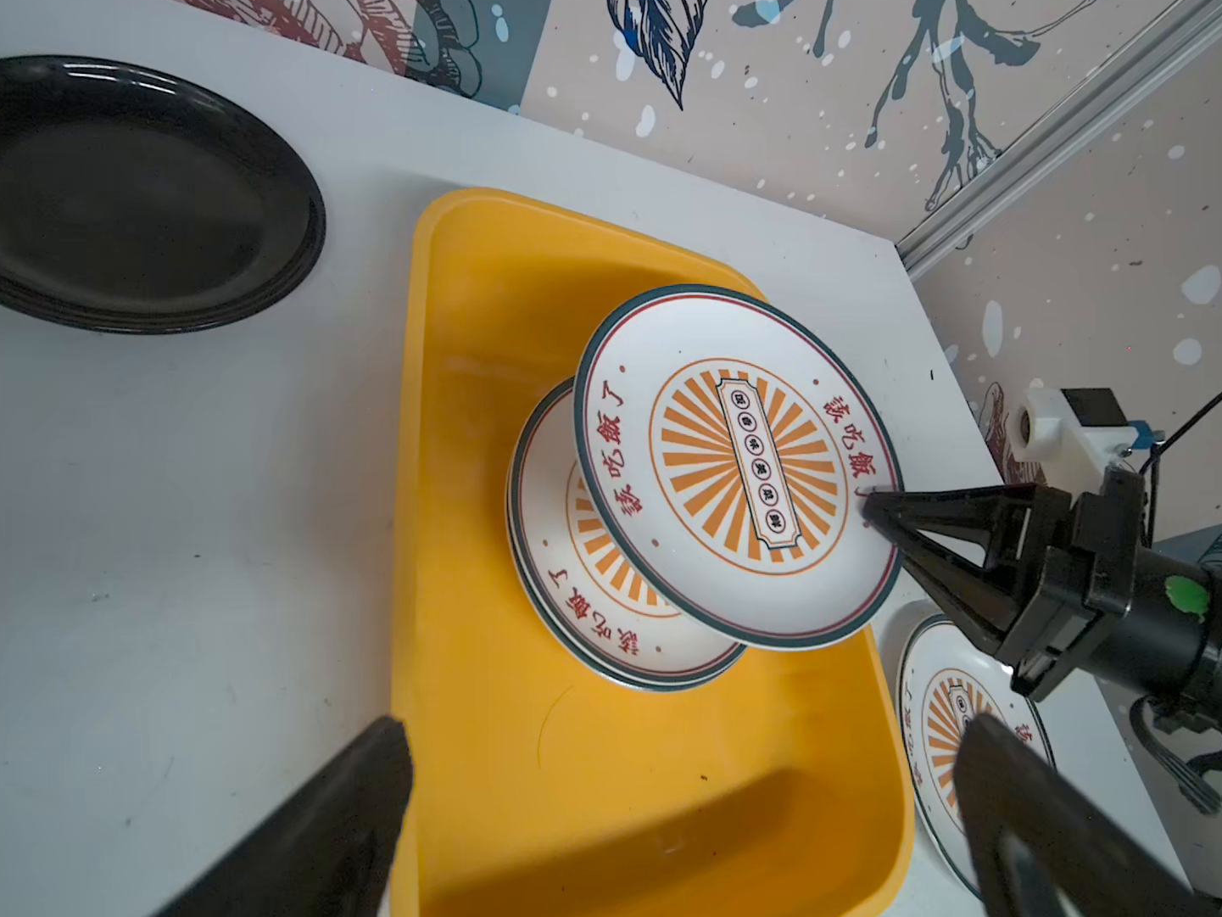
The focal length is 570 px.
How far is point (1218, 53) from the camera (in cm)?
55.9
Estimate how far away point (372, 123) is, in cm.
38.2
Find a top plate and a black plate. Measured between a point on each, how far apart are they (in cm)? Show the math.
Top plate: pixel (731, 437), depth ≈ 28.4 cm
Black plate: pixel (81, 182), depth ≈ 27.0 cm
Offset across the image ≈ 32.9 cm
Depth offset = 28.4 − 27.0 = 1.4 cm
Straight-line distance = √(offset across the image² + depth offset²) = √(32.9² + 1.4²) = 32.9 cm
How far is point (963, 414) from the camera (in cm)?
66.9
